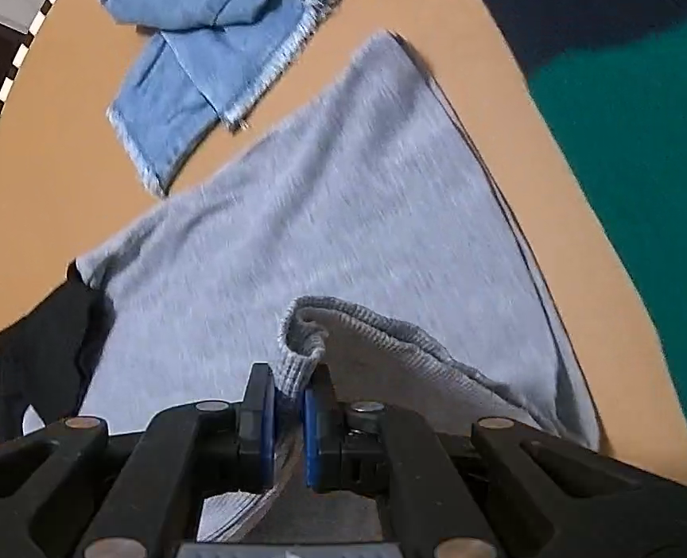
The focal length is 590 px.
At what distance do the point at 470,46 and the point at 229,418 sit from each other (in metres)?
0.236

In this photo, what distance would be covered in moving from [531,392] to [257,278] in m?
0.156

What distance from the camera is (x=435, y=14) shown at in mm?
286

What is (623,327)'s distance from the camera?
0.215 metres

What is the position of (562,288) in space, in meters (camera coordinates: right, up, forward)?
(0.089, -0.004, 0.232)

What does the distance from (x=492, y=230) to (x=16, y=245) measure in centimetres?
45.7

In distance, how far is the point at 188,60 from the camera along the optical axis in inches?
14.84

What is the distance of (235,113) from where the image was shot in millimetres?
346

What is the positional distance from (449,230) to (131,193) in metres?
0.250

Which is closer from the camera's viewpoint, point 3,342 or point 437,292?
point 437,292

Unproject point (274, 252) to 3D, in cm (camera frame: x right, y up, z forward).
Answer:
(-3.6, 1.4, 31.0)

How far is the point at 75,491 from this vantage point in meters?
0.071

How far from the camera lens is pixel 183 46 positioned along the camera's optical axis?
38.4 centimetres

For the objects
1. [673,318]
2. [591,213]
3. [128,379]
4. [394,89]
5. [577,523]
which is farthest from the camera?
[128,379]

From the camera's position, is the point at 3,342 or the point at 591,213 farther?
the point at 3,342

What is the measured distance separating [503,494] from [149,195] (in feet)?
1.193

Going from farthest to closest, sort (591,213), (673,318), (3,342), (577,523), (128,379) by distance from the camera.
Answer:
1. (3,342)
2. (128,379)
3. (591,213)
4. (673,318)
5. (577,523)

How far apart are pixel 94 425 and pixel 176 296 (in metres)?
0.270

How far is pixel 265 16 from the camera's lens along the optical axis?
0.346m

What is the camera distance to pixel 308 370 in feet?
0.401

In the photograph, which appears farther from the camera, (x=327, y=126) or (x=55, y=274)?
(x=55, y=274)

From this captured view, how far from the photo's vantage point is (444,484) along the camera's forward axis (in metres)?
0.073

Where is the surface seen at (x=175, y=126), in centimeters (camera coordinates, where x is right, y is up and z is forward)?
(-11.2, 10.2, 38.1)
